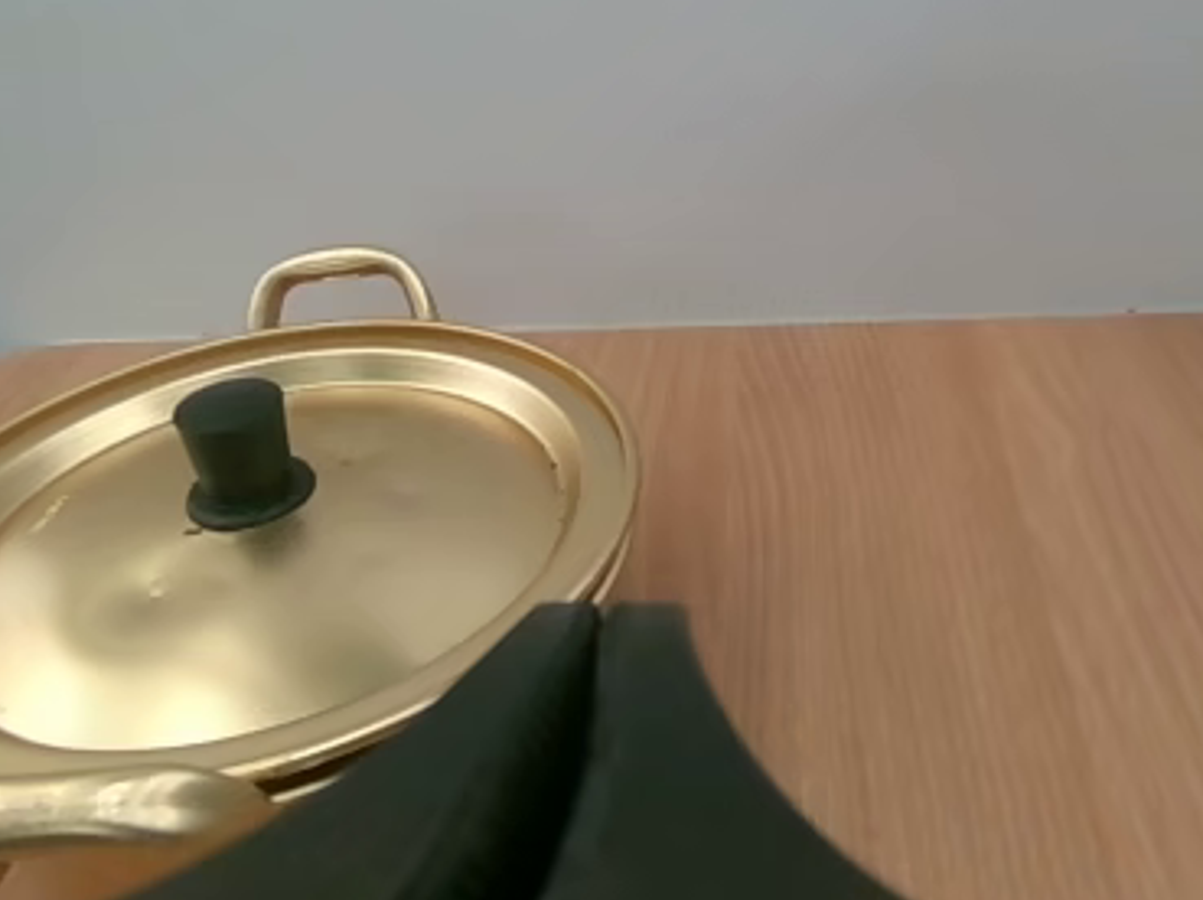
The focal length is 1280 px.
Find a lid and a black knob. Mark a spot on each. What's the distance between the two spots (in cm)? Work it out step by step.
Lid: pixel (363, 572), depth ≈ 25.3 cm
Black knob: pixel (239, 451), depth ≈ 25.8 cm
Offset in the image plane ≈ 3.6 cm
Depth offset = 25.8 − 25.3 = 0.5 cm
Distance = √(offset in the image plane² + depth offset²) = √(3.6² + 0.5²) = 3.6 cm
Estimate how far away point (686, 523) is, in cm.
38.9
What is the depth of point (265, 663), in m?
0.233
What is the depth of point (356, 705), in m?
0.221
